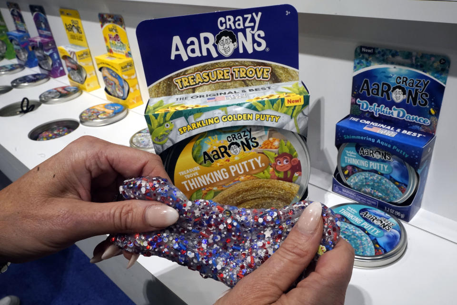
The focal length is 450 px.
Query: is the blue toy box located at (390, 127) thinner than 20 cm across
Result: yes
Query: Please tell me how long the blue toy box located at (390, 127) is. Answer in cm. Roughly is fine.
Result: About 15 cm, I think.
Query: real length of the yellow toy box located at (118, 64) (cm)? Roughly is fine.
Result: 15 cm end to end.
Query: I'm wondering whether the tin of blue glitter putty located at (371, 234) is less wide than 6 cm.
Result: no
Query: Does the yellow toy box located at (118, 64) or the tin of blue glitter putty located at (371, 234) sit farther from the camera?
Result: Looks like the yellow toy box.
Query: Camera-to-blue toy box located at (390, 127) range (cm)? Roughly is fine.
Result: I'd say 44 cm.
